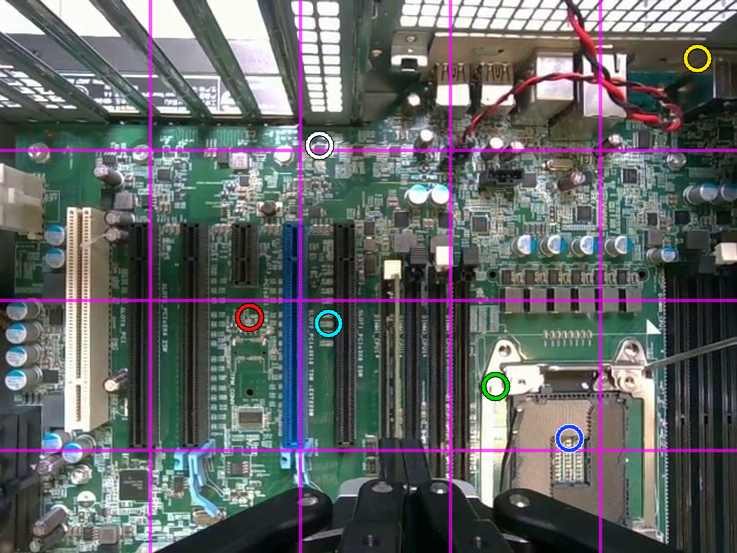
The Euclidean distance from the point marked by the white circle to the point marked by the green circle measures 0.127 m.
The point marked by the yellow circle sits 0.175 m from the camera.
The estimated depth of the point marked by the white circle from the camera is 0.192 m.
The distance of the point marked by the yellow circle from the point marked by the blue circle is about 0.161 m.
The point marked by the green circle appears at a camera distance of 0.192 m.
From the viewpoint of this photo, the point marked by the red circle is 0.190 m away.
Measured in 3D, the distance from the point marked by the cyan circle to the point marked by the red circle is 0.033 m.
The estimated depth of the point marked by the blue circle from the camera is 0.193 m.
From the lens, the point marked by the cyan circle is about 0.191 m away.
